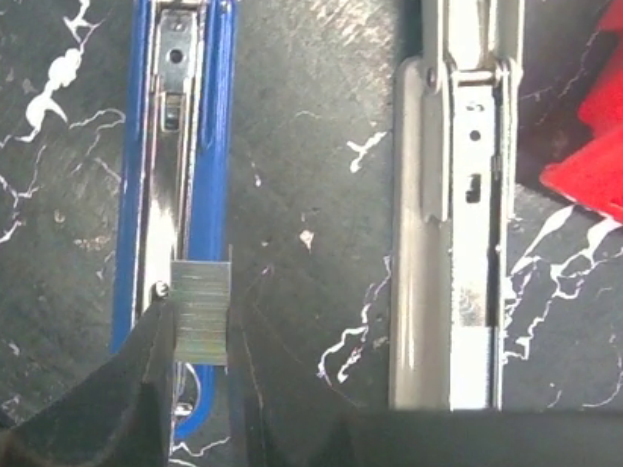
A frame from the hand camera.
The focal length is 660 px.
how far pixel (611, 76) from pixel (155, 288)
(a) 72 millimetres
(b) 34 millimetres
(c) 150 millimetres
(d) 16 millimetres
=> c
Compute the norm of the vector from pixel (85, 91) to pixel (85, 343).
(a) 88 millimetres
(b) 44 millimetres
(c) 22 millimetres
=> a
From the camera, how far is pixel (46, 308)?
(a) 396 millimetres
(b) 220 millimetres
(c) 123 millimetres
(d) 68 millimetres
=> b
Can you tell how far pixel (546, 41) is from the camera?
(a) 219 millimetres
(b) 103 millimetres
=> a
How far are pixel (546, 41) and pixel (46, 308) from each other?
(a) 188 millimetres
(b) 107 millimetres
=> a
So how far away from us is pixel (588, 405) in this picture?
(a) 121 millimetres
(b) 249 millimetres
(c) 516 millimetres
(d) 58 millimetres
=> b
Please report the distance between the lens and pixel (85, 343).
(a) 225 millimetres
(b) 40 millimetres
(c) 71 millimetres
(d) 126 millimetres
=> a
how far away is pixel (611, 76) from the camera in this shot
(a) 133 millimetres
(b) 209 millimetres
(c) 331 millimetres
(d) 523 millimetres
=> b
